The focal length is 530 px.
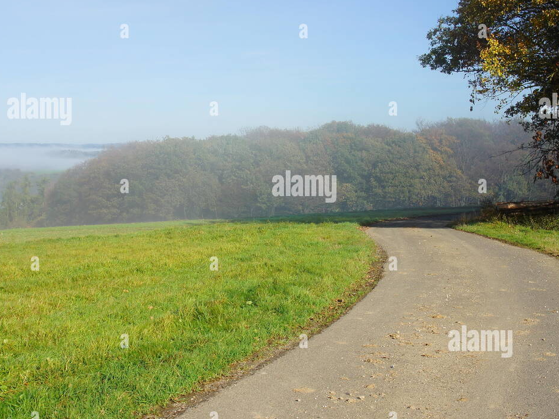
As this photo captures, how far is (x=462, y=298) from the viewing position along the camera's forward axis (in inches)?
411

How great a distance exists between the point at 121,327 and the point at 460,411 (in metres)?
5.92

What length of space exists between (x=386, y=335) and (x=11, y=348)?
5.80 m

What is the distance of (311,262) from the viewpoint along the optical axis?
1499 cm

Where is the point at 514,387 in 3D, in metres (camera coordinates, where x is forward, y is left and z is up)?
(5.86, -2.67, -2.02)

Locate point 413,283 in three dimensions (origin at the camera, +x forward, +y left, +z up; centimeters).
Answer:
(1209, -311, -171)

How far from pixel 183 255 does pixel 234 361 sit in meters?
11.6

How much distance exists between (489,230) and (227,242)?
11.3 m

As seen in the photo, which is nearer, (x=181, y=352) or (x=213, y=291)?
(x=181, y=352)

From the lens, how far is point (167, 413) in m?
5.66

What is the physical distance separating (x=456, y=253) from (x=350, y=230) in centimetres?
927

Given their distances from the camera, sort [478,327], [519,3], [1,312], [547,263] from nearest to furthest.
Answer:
[478,327] < [1,312] < [547,263] < [519,3]

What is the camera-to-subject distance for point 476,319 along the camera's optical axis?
8839 mm

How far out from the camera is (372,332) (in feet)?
27.3

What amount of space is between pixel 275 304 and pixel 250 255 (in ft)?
24.6

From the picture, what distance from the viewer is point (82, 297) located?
12.4 metres

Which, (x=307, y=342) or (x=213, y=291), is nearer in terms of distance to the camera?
(x=307, y=342)

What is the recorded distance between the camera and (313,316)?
9.65 m

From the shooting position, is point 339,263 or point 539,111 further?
point 539,111

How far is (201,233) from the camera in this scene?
2782 centimetres

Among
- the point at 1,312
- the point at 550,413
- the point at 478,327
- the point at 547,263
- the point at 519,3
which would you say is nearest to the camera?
the point at 550,413

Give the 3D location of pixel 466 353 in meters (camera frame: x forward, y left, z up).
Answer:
(7.13, -2.57, -1.98)

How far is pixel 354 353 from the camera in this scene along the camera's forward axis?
7321mm
